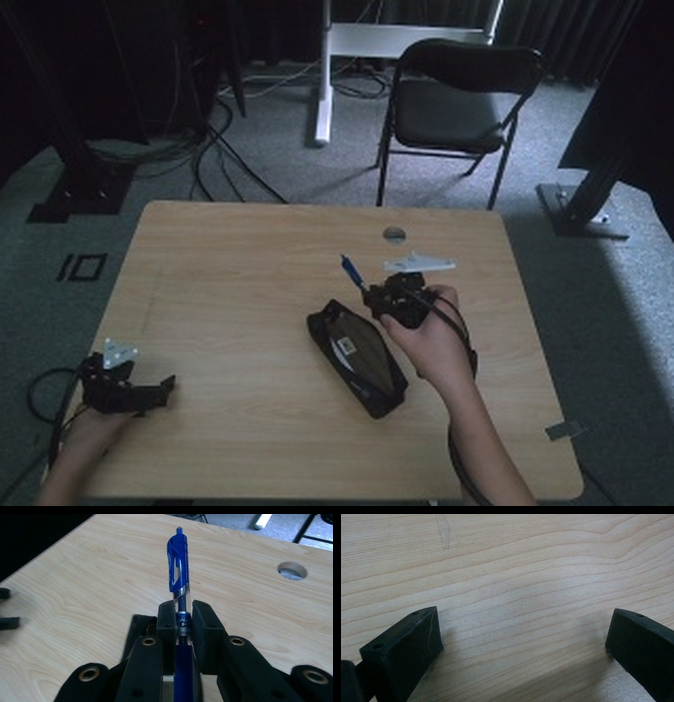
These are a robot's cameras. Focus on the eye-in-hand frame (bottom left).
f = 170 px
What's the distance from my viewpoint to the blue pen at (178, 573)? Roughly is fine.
roughly 11 centimeters

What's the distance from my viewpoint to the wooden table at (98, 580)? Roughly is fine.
roughly 36 centimeters

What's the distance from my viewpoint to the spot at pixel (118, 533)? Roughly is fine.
roughly 45 centimeters

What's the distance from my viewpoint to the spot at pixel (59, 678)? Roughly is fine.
roughly 26 centimeters

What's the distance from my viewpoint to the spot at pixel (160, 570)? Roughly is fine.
roughly 36 centimeters

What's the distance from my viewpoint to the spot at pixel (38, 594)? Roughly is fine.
roughly 36 centimeters

